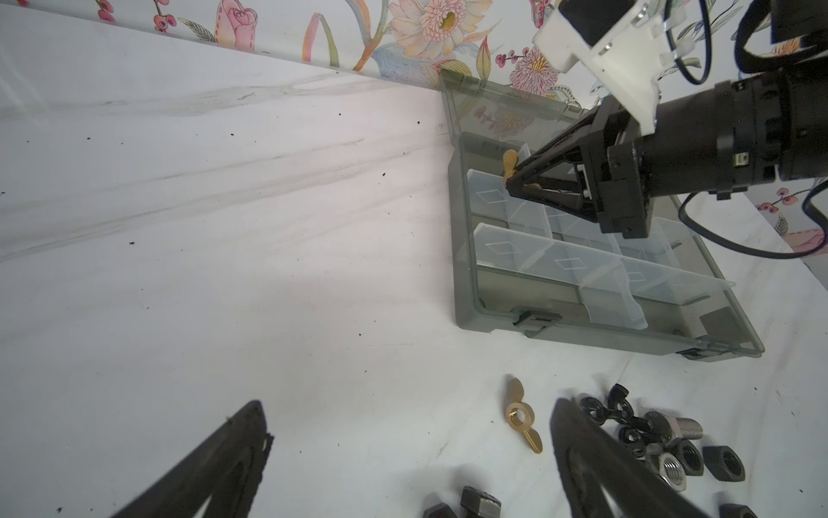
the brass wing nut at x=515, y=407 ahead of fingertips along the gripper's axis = 3.4 inches
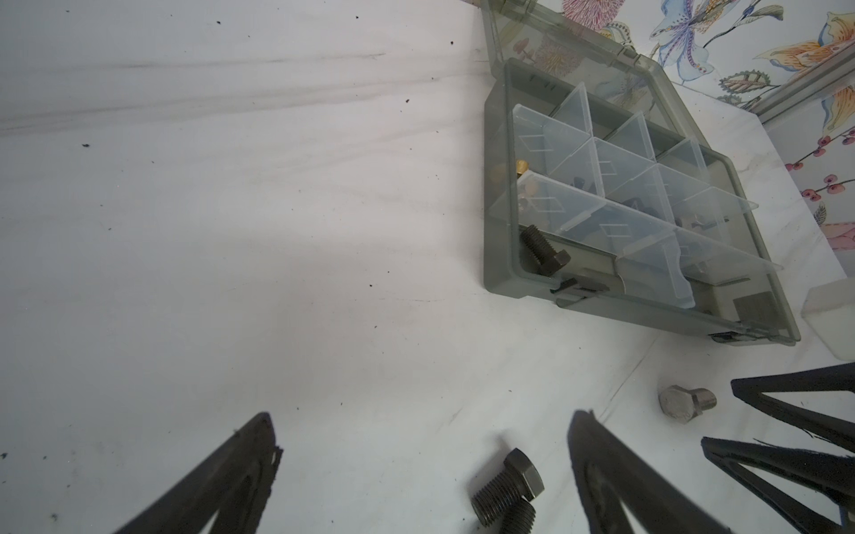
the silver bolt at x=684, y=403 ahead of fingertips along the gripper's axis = 3.8 inches
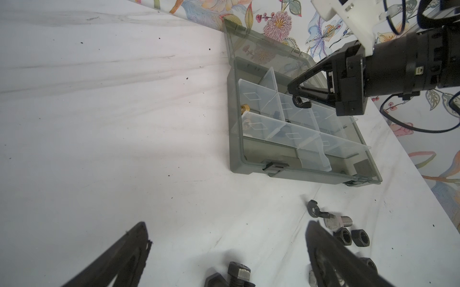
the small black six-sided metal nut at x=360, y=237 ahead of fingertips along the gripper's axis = 4.0 inches
